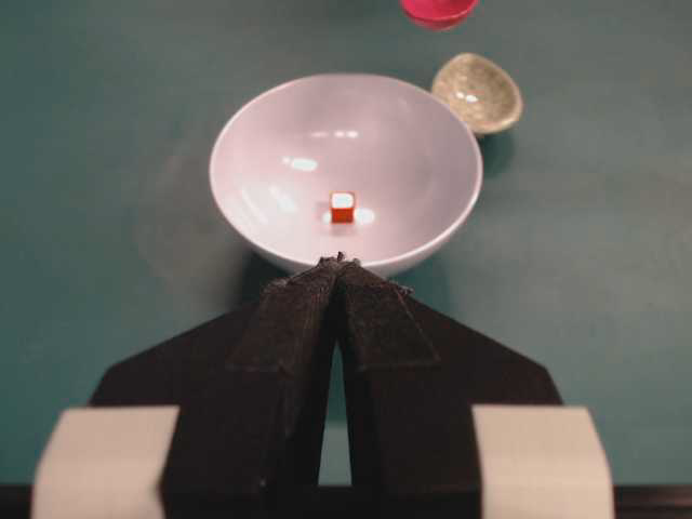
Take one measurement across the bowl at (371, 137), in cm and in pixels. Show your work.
Physical span ≈ 9.9 cm
Edges: (210, 167), (481, 180)
Span in pixels = √((481 - 210)² + (180 - 167)²) = 271 px
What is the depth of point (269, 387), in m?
0.08
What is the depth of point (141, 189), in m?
0.33
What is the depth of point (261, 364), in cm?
8.2
